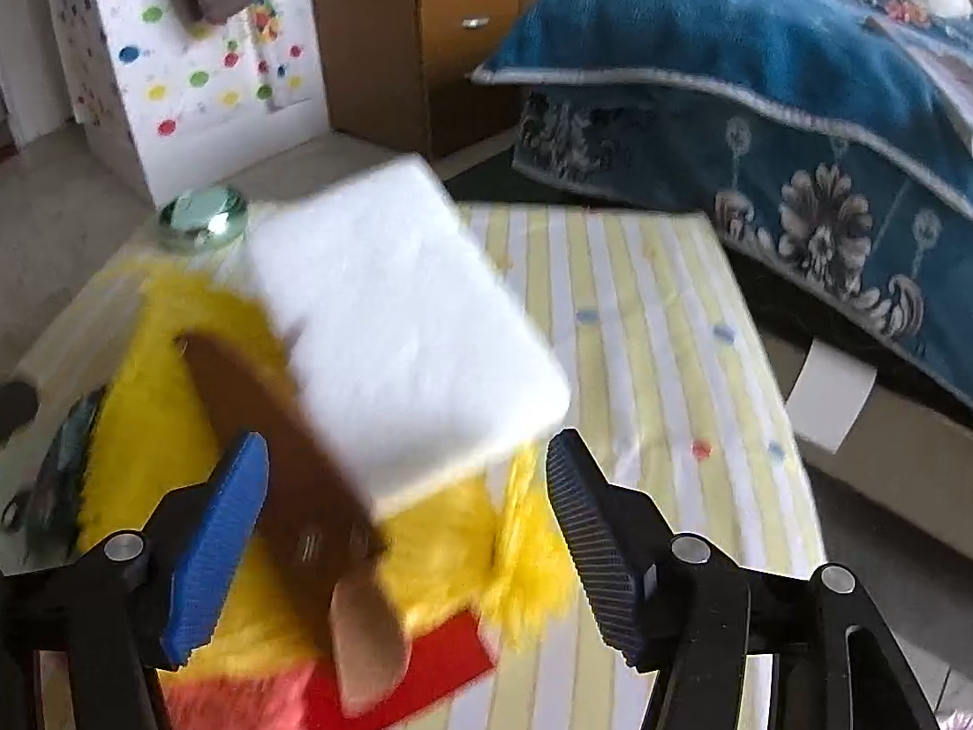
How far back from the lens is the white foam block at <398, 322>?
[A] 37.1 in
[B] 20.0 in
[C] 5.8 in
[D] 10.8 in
C
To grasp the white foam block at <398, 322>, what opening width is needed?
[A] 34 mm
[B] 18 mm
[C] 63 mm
C
